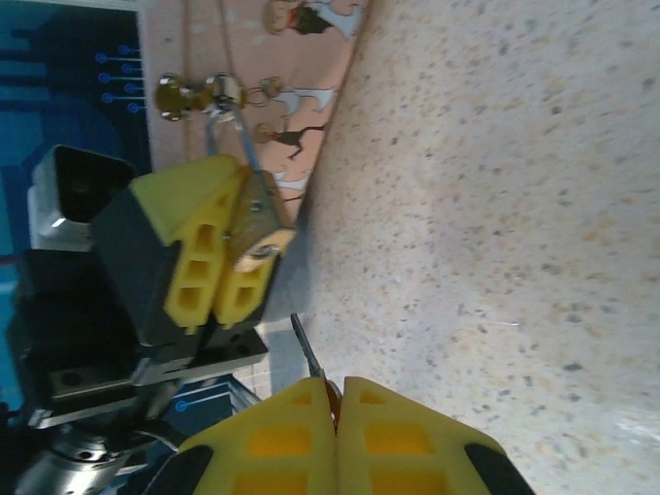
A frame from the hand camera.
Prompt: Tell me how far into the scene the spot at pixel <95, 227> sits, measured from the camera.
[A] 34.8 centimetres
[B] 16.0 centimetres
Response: B

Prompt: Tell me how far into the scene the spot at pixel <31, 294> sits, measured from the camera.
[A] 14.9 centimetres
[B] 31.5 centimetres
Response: A

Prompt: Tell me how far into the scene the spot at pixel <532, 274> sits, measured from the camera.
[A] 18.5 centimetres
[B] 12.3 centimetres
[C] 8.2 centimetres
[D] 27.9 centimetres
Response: B

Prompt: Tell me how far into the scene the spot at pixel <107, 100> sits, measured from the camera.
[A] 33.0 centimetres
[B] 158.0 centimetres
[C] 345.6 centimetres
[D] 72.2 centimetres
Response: D

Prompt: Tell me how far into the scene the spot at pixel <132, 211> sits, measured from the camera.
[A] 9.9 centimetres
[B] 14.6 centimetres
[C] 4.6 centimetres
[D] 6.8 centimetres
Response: B

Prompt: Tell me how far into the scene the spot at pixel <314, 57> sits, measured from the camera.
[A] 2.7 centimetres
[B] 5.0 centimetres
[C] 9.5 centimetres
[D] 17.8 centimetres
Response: D

